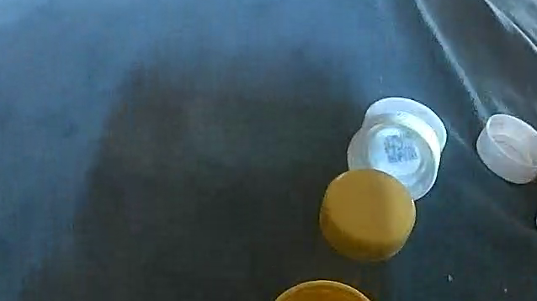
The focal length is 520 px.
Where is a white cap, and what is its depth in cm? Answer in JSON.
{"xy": [515, 152], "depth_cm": 18.7}
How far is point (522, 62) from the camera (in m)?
0.270
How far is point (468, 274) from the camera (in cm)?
15.9
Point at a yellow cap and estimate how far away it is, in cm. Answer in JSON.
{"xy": [365, 205], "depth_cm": 15.7}
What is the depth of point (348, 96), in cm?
20.9
